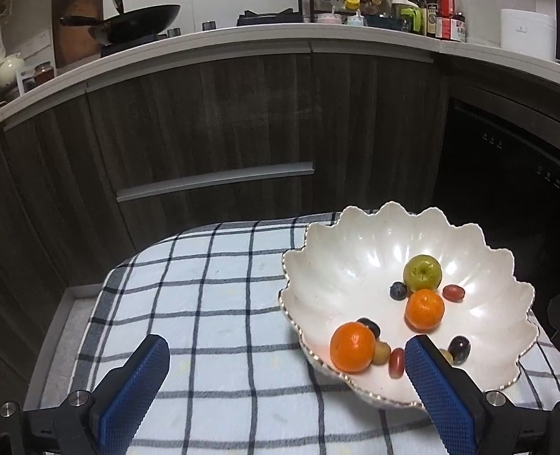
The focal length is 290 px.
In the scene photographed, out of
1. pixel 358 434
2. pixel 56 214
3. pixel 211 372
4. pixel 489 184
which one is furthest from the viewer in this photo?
pixel 56 214

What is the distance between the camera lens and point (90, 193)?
750 mm

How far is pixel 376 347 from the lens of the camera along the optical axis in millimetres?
251

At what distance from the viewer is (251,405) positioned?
0.236 m

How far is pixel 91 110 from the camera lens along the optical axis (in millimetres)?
622

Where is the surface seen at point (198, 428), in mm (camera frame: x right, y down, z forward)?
(-77, 181, 213)

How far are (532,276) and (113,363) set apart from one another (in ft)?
2.583

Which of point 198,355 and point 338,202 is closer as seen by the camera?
point 198,355

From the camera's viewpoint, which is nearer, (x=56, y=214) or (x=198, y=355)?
(x=198, y=355)

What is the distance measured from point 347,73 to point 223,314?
66.1cm

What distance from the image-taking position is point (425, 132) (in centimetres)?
79.3

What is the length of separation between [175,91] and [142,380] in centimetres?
72.8

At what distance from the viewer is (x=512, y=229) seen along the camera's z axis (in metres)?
0.531

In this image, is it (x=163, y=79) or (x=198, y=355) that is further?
(x=163, y=79)

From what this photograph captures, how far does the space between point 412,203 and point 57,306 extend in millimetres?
1354

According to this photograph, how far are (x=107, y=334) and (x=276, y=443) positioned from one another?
239 mm

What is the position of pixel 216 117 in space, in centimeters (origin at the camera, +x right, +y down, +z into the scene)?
(-16.3, -28.6, 70.8)

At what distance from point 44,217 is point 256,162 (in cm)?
73.9

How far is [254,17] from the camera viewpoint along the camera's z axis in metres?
0.730

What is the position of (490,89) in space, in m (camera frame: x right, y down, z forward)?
(0.501, -0.349, 0.515)

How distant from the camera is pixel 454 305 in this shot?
301 millimetres

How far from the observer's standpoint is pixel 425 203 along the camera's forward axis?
92.4cm

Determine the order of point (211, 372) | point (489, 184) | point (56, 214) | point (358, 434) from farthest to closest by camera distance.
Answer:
point (56, 214) > point (489, 184) > point (211, 372) > point (358, 434)
